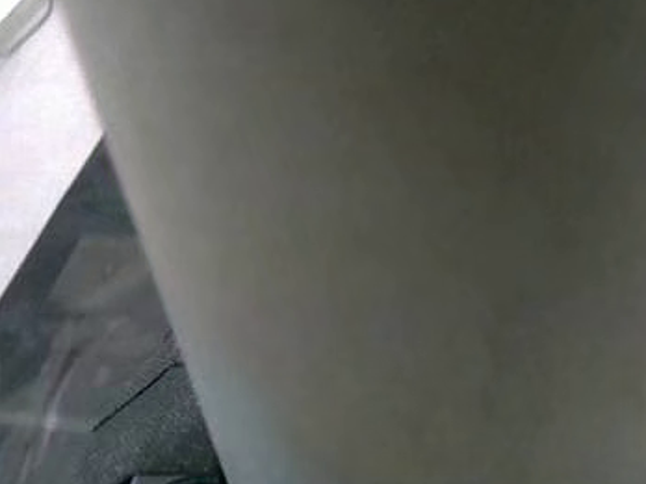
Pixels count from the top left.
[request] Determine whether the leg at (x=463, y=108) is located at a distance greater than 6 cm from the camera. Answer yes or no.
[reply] No
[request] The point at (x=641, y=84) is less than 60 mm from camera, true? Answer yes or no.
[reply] Yes
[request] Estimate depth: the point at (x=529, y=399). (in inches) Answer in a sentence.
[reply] From where the picture was taken, the point at (x=529, y=399) is about 1.9 in away.
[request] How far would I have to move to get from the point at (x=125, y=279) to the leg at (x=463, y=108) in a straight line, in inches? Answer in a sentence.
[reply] A string stretched from the point at (x=125, y=279) to the leg at (x=463, y=108) would measure 8.8 in.
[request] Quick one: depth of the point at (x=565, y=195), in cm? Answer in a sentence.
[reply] The point at (x=565, y=195) lies at roughly 4.2 cm from the camera.
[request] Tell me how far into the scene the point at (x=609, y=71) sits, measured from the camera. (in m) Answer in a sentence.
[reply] The z-distance from the camera to the point at (x=609, y=71) is 0.040 m.
